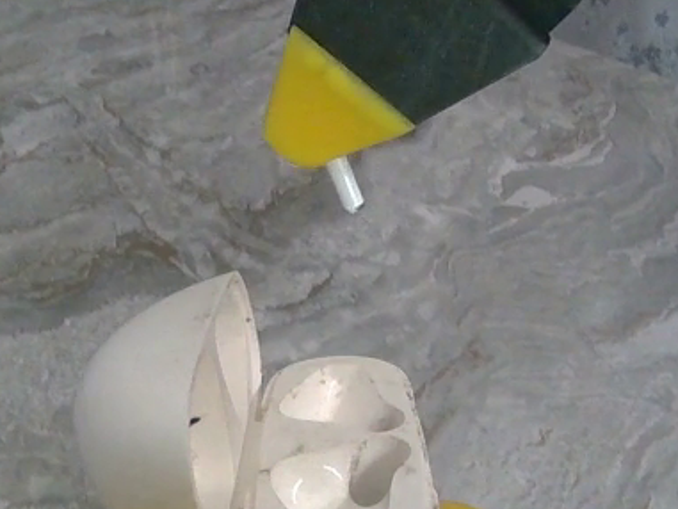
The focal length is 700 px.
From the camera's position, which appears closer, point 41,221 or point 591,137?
point 41,221

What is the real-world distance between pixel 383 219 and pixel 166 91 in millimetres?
173

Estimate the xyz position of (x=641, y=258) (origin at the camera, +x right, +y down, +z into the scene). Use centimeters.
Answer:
(16.9, 0.3, 39.0)

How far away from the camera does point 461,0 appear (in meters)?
0.146

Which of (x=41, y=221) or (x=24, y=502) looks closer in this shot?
(x=24, y=502)

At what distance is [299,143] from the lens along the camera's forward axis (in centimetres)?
17.5

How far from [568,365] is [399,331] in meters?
0.080

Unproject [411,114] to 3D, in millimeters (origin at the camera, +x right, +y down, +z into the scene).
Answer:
(16, -31, 158)

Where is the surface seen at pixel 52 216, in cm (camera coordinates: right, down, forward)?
(-14.5, -1.9, 35.3)

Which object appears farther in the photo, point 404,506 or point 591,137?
point 591,137

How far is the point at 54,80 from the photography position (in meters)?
0.443

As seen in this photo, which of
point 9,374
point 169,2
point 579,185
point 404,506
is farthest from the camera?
point 169,2

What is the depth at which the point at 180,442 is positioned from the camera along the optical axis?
6.1 centimetres

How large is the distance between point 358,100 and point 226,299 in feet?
0.266

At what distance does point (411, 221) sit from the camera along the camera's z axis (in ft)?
1.269

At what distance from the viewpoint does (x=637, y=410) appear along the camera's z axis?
0.311 m

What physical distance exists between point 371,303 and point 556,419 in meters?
0.099

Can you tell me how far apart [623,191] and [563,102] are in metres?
0.103

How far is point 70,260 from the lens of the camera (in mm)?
332

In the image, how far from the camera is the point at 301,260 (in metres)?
0.353

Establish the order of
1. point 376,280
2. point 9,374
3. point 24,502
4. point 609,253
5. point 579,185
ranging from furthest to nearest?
point 579,185, point 609,253, point 376,280, point 9,374, point 24,502

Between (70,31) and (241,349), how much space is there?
0.470 m

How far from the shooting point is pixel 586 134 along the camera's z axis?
1.575 feet
